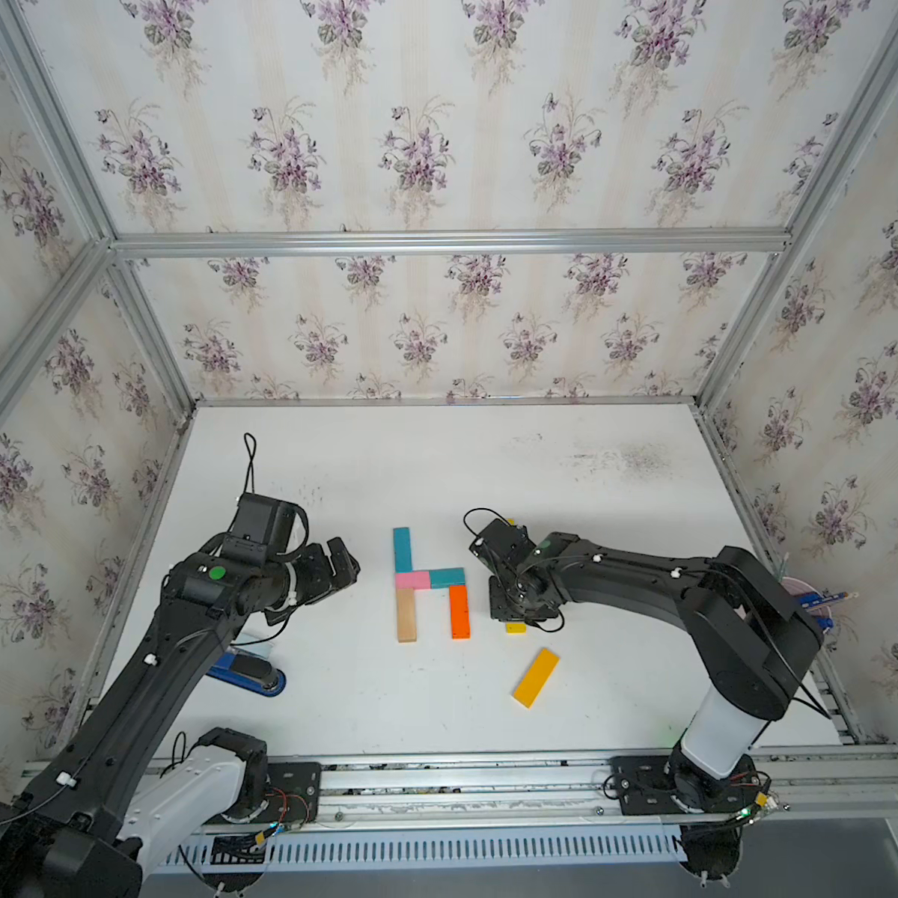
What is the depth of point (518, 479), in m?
1.098
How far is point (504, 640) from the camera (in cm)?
88.8
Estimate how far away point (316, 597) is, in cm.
68.2
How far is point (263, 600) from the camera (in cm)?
57.3
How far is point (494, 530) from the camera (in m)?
0.748
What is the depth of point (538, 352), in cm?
118.8
